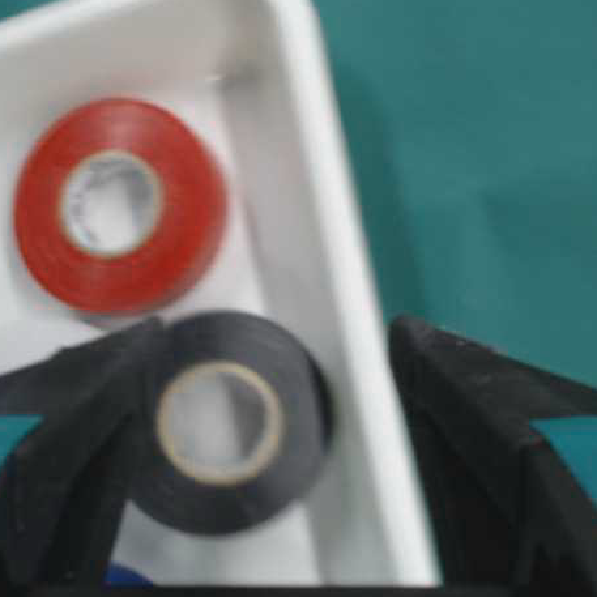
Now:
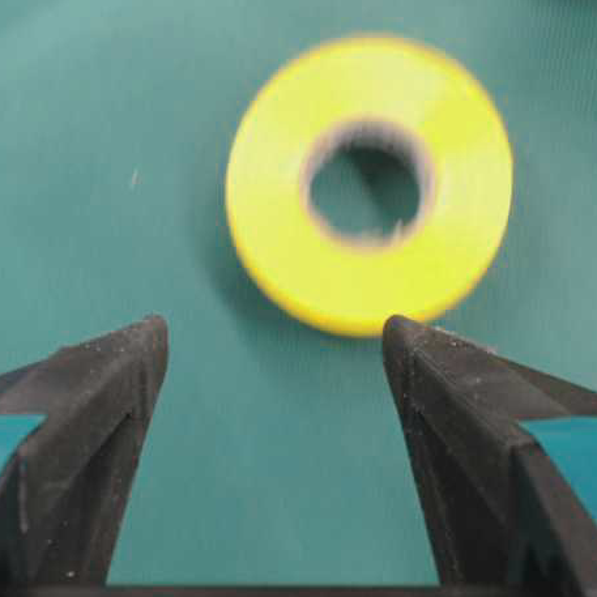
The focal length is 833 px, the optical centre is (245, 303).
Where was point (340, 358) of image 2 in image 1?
out of view
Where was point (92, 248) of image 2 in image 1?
out of view
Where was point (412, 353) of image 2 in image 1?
on the gripper
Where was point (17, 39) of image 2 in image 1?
out of view
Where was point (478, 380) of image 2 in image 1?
on the gripper
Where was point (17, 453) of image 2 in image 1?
on the gripper
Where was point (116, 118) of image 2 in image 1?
out of view
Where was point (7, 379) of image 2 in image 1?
on the gripper
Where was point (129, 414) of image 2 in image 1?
on the gripper
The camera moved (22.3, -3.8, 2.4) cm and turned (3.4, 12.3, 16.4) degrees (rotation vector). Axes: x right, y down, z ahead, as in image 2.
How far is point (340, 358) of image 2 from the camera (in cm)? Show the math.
Match in image 1: out of view, so can't triangulate
Depth: about 23.2 cm
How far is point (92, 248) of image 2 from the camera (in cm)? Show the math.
Match in image 1: out of view, so can't triangulate
Depth: about 24.1 cm
